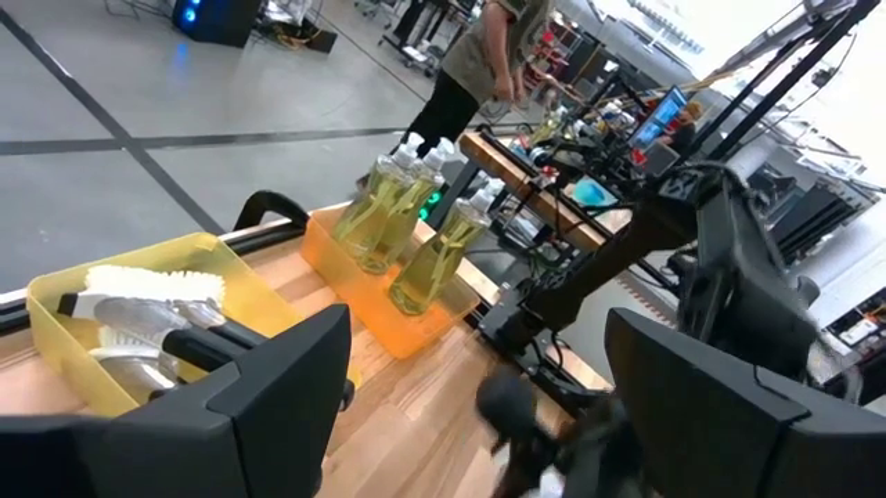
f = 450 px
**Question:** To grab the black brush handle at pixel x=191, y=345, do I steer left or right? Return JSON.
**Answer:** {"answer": "left"}

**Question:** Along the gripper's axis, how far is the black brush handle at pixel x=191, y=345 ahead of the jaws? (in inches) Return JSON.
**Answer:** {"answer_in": 9.5}

